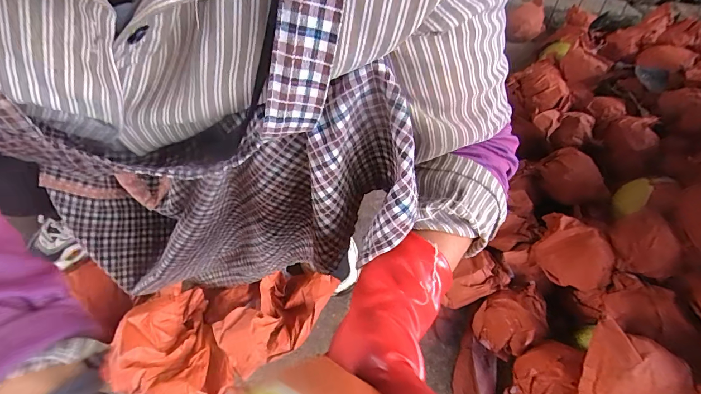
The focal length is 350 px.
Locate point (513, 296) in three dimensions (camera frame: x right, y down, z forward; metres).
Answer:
(0.245, 0.150, 0.532)

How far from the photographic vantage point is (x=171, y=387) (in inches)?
16.39

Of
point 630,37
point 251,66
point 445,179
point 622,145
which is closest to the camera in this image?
point 251,66

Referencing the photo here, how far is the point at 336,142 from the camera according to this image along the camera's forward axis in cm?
22.9

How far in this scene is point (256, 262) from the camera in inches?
16.40

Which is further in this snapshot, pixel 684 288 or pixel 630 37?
pixel 630 37

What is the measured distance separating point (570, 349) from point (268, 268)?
43.4 cm

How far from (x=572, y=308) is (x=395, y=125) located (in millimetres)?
539

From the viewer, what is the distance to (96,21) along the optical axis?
0.531 feet

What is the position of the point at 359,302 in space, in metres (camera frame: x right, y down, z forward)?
(0.006, 0.070, 0.234)

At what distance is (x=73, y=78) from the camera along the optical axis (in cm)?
18.6

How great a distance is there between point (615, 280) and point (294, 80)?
0.575 meters

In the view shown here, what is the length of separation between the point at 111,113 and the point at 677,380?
62.6 cm

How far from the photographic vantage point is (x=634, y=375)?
16.08 inches

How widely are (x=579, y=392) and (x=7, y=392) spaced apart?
0.548 metres

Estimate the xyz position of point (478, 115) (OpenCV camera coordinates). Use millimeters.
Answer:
(91, -59, 254)

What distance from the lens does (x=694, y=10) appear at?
1204 mm

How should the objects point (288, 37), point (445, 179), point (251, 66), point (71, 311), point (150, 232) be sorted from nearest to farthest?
point (288, 37) < point (251, 66) < point (71, 311) < point (445, 179) < point (150, 232)

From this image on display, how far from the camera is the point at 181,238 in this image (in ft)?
1.117

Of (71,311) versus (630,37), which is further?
(630,37)

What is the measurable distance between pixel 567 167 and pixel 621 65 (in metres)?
0.374

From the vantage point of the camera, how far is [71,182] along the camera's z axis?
1.186 feet

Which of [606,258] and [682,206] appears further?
[682,206]
